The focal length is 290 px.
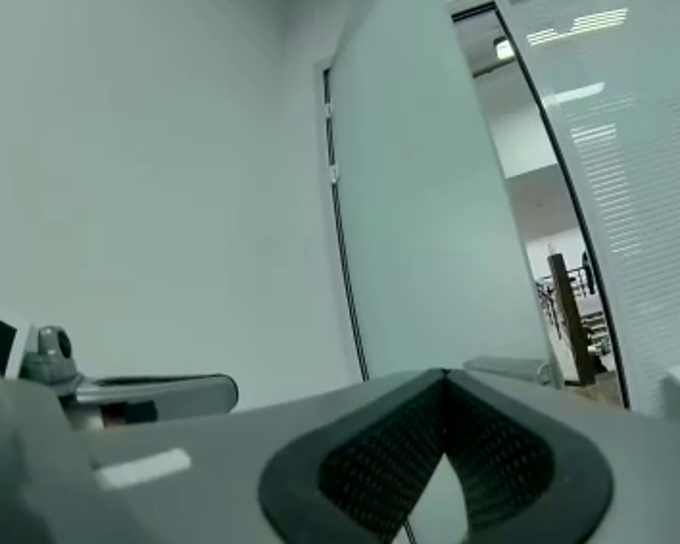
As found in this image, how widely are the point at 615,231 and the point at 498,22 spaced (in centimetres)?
97.8

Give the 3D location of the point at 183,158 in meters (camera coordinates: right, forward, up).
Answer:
(-0.557, 0.970, 0.362)

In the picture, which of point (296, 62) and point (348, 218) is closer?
point (348, 218)

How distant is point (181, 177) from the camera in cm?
95.6

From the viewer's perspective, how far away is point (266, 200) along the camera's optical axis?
1.22m

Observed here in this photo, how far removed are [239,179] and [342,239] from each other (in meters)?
0.47

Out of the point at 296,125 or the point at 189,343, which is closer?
the point at 189,343

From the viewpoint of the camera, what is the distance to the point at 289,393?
1.08 meters

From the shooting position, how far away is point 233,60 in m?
1.18

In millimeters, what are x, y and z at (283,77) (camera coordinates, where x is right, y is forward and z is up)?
(-370, 1428, 1018)

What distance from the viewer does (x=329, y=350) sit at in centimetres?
113.6

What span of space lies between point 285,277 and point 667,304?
1.35 meters

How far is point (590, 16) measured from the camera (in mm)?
555

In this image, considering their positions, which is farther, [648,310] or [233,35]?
[233,35]

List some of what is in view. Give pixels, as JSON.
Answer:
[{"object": "door", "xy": [415, 187]}]

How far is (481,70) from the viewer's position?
2.778ft

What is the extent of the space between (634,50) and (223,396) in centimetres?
139.1

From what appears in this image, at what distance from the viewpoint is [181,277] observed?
0.91 meters
